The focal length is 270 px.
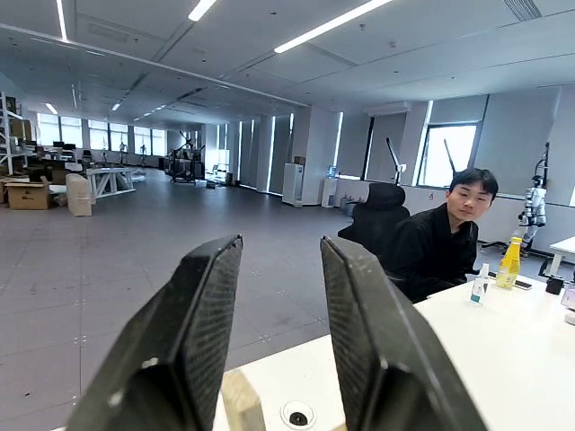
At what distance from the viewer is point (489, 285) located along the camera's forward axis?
3.531ft

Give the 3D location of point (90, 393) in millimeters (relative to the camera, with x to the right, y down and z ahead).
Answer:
(-34, 29, 47)

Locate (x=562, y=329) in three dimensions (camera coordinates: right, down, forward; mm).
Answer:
(816, 298, 795)

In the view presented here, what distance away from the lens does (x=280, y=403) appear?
0.456 m

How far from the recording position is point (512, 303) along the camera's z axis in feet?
3.095

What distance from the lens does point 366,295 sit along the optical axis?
6.2 cm

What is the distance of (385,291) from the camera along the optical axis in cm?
6.3

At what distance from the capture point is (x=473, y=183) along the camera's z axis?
1.052 m

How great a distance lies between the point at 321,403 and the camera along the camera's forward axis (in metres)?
0.466

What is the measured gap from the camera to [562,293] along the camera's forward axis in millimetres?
1042

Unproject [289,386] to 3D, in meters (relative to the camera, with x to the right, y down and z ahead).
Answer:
(0.005, 0.284, 0.493)

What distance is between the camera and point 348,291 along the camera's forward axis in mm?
67
